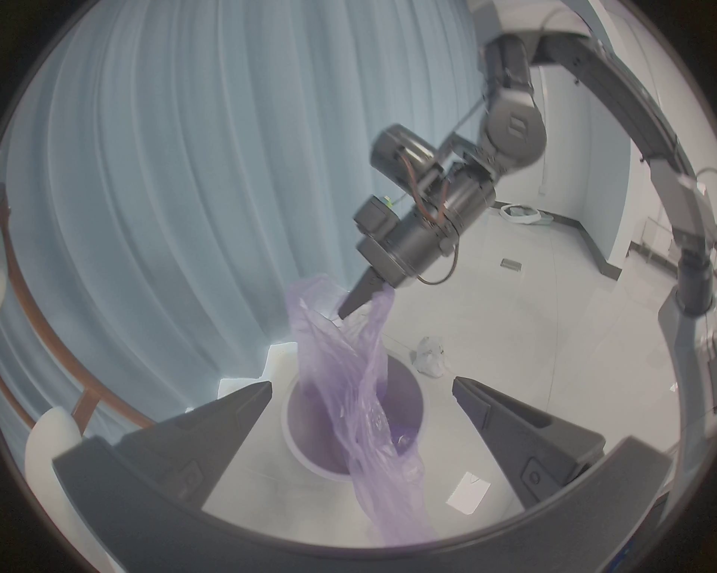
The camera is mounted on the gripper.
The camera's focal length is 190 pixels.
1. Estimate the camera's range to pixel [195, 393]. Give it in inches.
About 15.4 inches from the camera.
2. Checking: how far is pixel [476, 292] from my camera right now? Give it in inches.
Somewhere near 30.3 inches.
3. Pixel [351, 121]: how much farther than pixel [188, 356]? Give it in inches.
About 2.9 inches further away.
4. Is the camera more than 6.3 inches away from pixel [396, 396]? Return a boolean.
True
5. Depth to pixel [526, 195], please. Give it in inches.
Somewhere near 56.0 inches.
